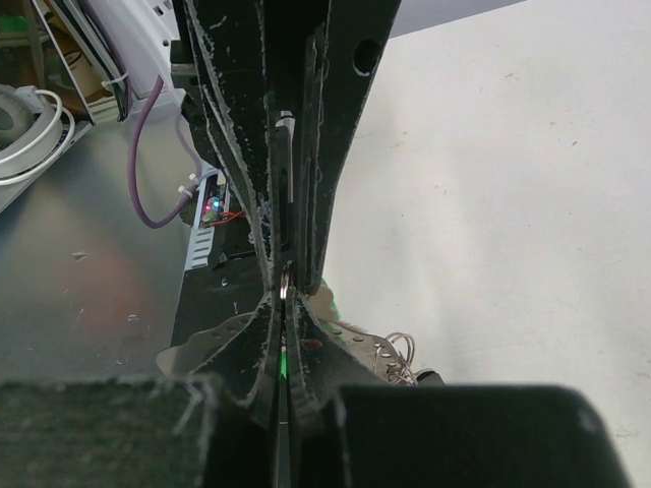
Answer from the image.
- Is the spot at x=348, y=54 less than 17 cm out from the lens? (Y/N)
- Y
- Is the spot at x=197, y=320 less than 80 cm out from the lens? (Y/N)
- Y
- Is the spot at x=553, y=333 less than 60 cm out from the lens? (Y/N)
- Y
- Is the spot at x=607, y=417 less than 20 cm out from the lens? (Y/N)
- N
- Is the spot at x=254, y=20 less than 5.5 cm out from the lens? (Y/N)
- N
- Is the spot at x=558, y=210 less than 76 cm out from the lens? (Y/N)
- Y
